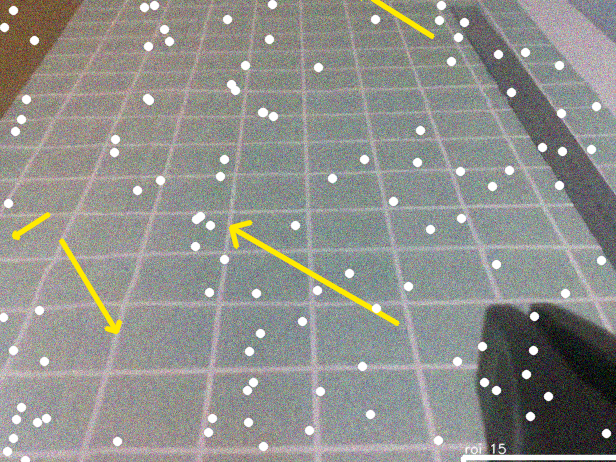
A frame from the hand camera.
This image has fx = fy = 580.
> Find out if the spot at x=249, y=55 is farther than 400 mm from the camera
yep
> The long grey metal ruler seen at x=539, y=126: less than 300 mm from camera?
nope
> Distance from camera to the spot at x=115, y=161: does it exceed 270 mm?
yep
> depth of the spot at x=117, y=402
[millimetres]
259
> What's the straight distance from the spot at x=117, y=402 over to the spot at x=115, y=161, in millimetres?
202
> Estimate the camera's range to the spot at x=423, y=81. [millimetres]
490
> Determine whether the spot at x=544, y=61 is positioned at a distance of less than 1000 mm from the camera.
yep
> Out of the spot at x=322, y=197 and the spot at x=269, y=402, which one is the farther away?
spot at x=322, y=197
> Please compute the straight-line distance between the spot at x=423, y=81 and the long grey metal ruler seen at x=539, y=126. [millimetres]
107
